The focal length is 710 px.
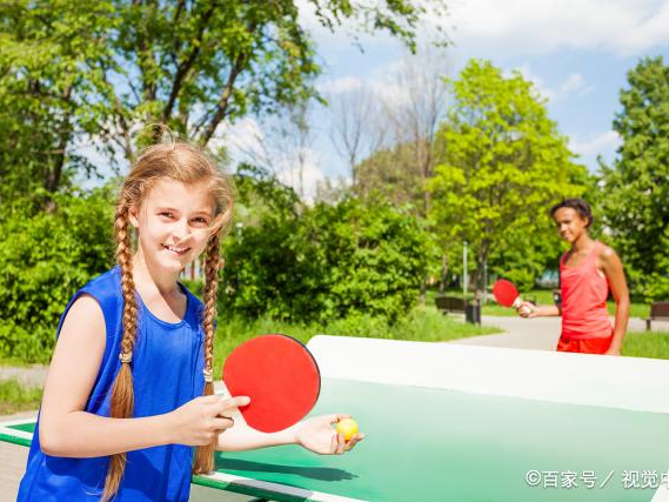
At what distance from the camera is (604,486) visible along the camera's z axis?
130 inches

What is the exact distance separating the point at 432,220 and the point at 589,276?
24.5ft

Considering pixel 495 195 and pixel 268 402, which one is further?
pixel 495 195

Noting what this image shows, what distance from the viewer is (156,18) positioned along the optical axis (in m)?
11.5

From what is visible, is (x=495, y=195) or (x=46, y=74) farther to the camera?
(x=495, y=195)

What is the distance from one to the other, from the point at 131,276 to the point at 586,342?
161 inches

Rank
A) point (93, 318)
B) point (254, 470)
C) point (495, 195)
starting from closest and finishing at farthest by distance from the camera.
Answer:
1. point (93, 318)
2. point (254, 470)
3. point (495, 195)

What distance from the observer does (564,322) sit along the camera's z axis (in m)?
5.24

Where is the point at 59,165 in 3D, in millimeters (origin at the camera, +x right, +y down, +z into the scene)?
(-5487, -1711, 14055)

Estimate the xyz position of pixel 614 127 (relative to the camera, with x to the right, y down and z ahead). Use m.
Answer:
(17.06, -7.52, 43.10)

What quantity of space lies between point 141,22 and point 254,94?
2.30 meters

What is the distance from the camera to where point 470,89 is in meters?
26.1

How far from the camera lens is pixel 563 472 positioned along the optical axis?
11.7 feet

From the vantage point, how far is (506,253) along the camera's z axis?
1805 inches

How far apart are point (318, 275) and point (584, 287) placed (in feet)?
22.9

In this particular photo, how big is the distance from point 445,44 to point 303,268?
4.44 metres

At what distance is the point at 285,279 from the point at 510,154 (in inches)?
663

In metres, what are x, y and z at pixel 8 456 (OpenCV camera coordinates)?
(-2.47, 1.56, 5.35)

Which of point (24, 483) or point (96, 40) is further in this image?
point (96, 40)

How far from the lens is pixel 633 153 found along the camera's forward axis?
40447mm

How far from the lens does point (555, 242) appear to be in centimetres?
3730

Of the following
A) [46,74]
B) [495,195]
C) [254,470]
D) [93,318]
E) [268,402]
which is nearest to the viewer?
[93,318]

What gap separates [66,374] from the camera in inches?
65.0
